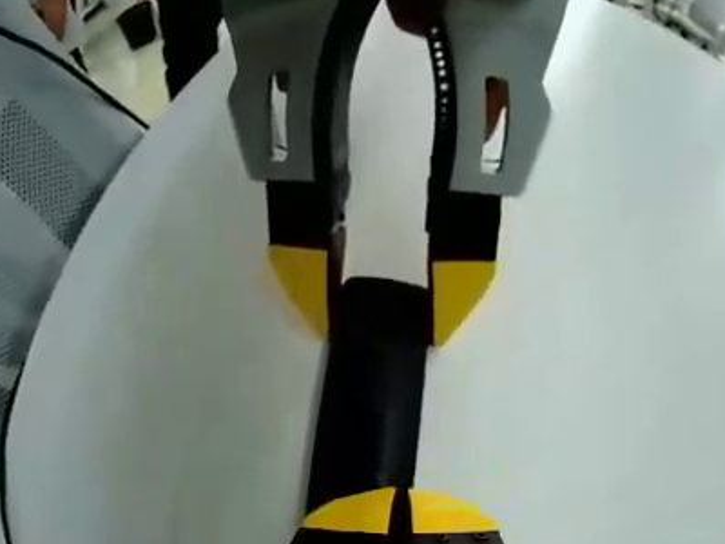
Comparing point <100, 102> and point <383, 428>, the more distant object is point <100, 102>.
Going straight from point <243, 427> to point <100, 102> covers 0.25m.
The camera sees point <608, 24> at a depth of 0.37m.
